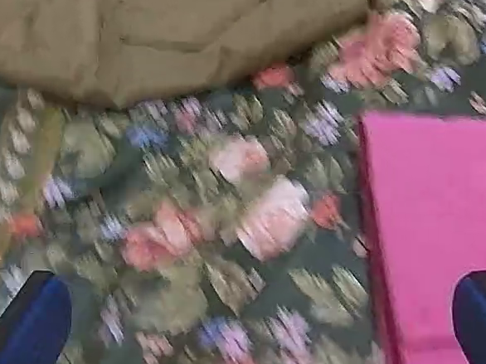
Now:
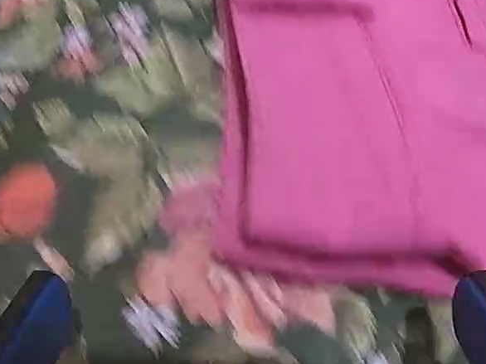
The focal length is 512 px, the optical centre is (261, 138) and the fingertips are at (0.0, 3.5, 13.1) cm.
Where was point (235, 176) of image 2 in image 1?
out of view
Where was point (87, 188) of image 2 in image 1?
out of view
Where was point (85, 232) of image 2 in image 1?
out of view
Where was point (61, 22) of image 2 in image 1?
[207, 292]
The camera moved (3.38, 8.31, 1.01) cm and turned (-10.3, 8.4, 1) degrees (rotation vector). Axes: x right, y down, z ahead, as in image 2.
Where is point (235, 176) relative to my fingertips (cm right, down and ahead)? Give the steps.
Match in image 1: out of view, so can't triangulate
Depth ≈ 15.0 cm
Right of the camera = (x - centre x) * depth / focal length = (235 - 261) * 15.0 / 512 = -0.8 cm
Down from the camera = (y - centre y) * depth / focal length = (176 - 138) * 15.0 / 512 = 1.1 cm
Offset = (right, down, depth) - fingertips = (-0.8, 1.1, 15.0) - (0.0, 3.5, 13.1) = (-0.8, -2.4, 1.9) cm
Between the fingers? no
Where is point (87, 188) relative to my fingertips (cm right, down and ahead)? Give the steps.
Match in image 1: out of view, so can't triangulate
Depth ≈ 15.2 cm
Right of the camera ≈ -5.4 cm
Down from the camera ≈ 1.6 cm
Offset = (right, down, depth) - fingertips = (-5.4, 1.6, 15.2) - (0.0, 3.5, 13.1) = (-5.4, -1.9, 2.1) cm
Between the fingers? no
